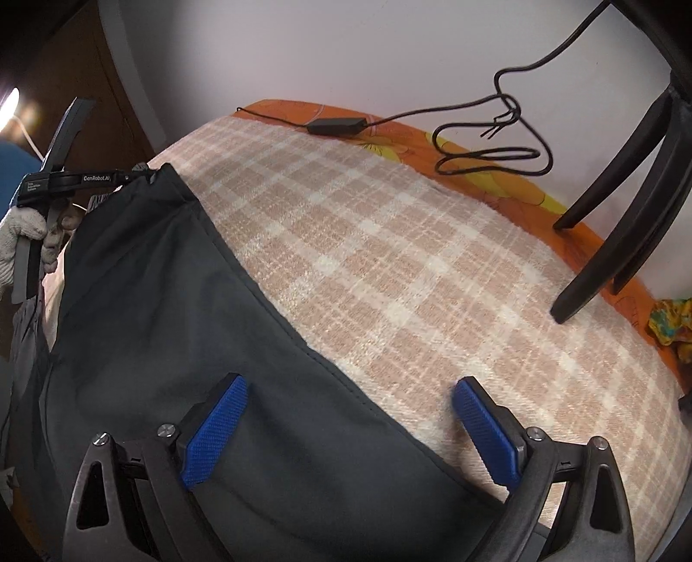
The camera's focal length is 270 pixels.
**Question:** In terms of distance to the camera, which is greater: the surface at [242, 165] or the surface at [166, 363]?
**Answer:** The surface at [242, 165]

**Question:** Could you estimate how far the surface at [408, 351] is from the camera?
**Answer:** 12.2cm

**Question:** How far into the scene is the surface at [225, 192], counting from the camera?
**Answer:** 18.8cm

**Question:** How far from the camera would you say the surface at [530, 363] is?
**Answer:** 11.3cm

